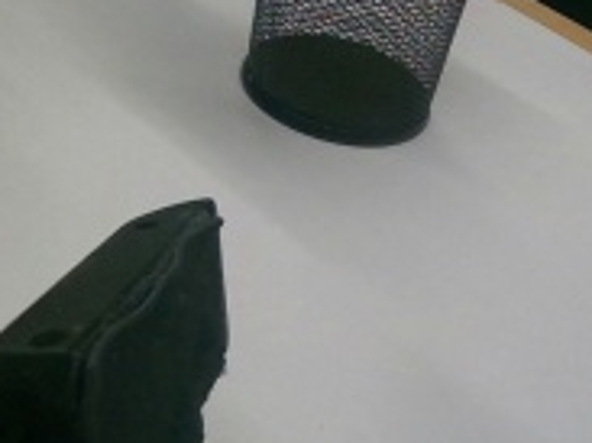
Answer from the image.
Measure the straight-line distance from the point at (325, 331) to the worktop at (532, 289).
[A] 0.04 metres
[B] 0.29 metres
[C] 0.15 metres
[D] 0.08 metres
[D]
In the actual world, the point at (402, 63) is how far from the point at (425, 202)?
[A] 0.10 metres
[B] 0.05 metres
[B]
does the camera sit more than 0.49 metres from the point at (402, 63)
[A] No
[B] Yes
[A]
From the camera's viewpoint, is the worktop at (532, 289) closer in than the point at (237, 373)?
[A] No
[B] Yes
[A]
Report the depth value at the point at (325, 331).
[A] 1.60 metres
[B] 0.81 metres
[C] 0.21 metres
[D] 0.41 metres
[C]
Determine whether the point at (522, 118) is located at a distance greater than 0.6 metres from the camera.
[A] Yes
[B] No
[B]
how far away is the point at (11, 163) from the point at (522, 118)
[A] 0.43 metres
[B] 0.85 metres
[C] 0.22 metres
[C]
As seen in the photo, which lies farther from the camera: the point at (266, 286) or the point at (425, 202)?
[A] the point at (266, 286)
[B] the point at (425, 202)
[B]
